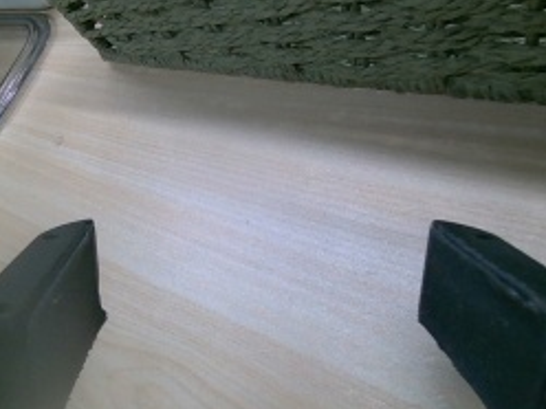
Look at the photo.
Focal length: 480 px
What distance separates the basket wall at (366, 23) from the camera?
[A] 14 cm
[B] 54 cm
[C] 28 cm
[A] 14 cm
From where this photo was taken, how far away is the spot at pixel (58, 42)?
[A] 58 cm
[B] 27 cm
[C] 267 cm
[D] 124 cm
[B] 27 cm
I need the actual distance from the spot at pixel (58, 42) to the basket wall at (366, 23), not the on-screen one.
[A] 20 cm
[B] 36 cm
[A] 20 cm
Where along the depth axis is the spot at pixel (509, 7), counting from the camera?
[A] 12 cm
[B] 23 cm
[A] 12 cm
From the camera, how far is the spot at pixel (529, 177)?
[A] 32 cm
[B] 21 cm
[C] 14 cm
[D] 9 cm
[C] 14 cm
i need the depth for the spot at pixel (56, 42)
[A] 14 cm
[B] 27 cm
[B] 27 cm
From where the camera is, is the spot at pixel (5, 1) the more distant one compared to the spot at pixel (225, 372)?
[A] Yes
[B] No
[A] Yes
